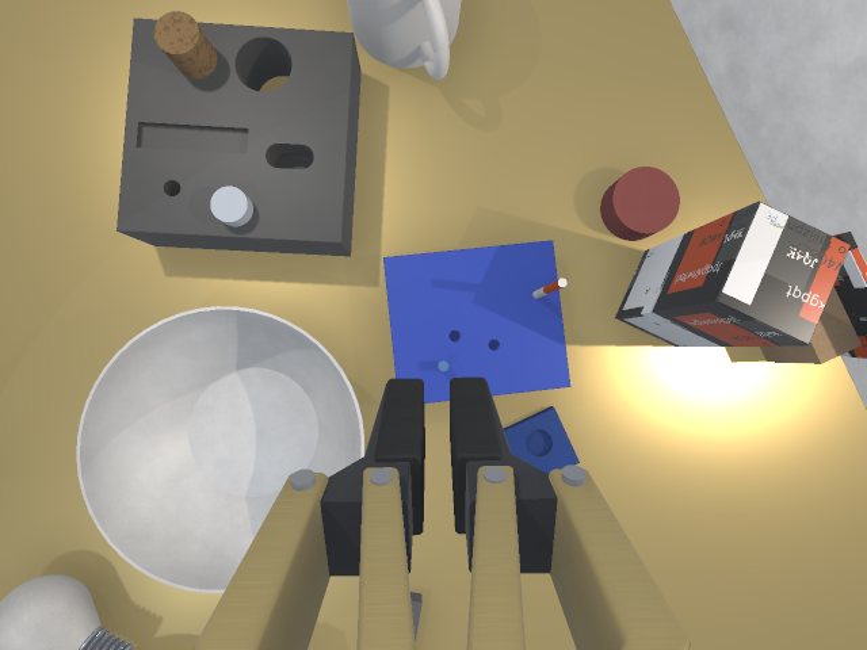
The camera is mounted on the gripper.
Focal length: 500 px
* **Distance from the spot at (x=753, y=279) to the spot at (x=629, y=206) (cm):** 12.8
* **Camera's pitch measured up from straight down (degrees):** 3
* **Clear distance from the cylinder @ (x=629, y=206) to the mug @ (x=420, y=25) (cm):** 14.4
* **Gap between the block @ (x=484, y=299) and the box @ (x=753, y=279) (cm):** 4.8
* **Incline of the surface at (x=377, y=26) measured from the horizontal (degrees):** 90
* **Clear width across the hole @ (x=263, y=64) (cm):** 3.8
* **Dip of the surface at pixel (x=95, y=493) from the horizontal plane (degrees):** 81
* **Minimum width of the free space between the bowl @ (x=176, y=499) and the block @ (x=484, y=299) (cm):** 3.2
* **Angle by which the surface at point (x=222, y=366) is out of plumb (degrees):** 49
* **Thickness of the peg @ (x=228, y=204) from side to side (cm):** 2.3
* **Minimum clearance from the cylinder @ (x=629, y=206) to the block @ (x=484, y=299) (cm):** 5.1
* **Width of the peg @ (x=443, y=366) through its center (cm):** 0.7
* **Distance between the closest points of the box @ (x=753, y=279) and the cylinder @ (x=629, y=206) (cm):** 0.9
